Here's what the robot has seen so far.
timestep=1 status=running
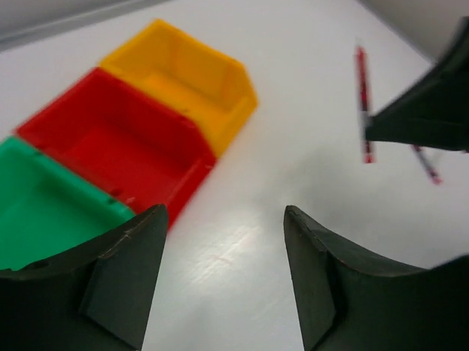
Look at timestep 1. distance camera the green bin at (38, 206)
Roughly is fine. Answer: Approximately 334 mm.
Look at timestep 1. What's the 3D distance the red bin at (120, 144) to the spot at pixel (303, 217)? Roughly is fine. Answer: Approximately 322 mm.
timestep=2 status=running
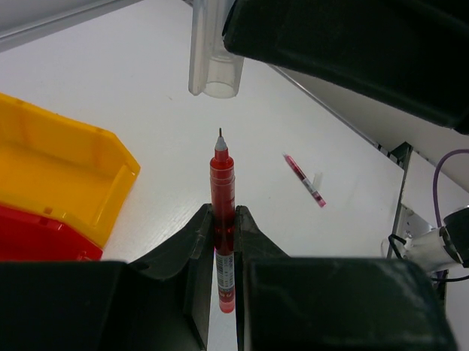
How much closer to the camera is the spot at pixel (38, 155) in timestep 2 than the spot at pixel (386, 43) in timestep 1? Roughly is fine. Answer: 240 mm.
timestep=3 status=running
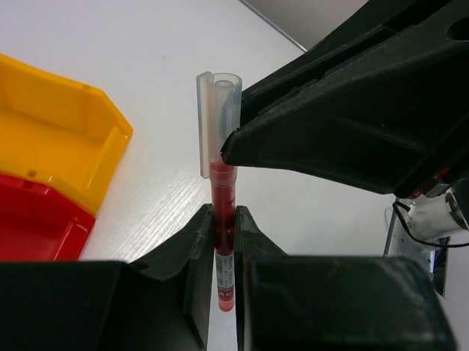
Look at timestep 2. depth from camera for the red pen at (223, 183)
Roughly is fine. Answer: Approximately 116 mm.
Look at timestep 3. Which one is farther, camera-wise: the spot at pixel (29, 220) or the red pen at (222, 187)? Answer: The spot at pixel (29, 220).
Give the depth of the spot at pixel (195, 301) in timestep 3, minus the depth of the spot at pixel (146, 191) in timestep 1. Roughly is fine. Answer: -289 mm.
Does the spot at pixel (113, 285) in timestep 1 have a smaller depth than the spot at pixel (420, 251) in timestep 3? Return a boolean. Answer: True
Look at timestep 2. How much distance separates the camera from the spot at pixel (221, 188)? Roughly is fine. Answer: Approximately 117 mm.
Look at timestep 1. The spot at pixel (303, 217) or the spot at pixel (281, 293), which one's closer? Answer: The spot at pixel (303, 217).
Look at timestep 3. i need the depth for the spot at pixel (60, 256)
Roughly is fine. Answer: Approximately 263 mm.
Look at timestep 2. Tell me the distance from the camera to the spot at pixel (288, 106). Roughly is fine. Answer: Approximately 634 mm.
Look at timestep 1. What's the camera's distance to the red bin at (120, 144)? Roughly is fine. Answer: Approximately 386 mm.
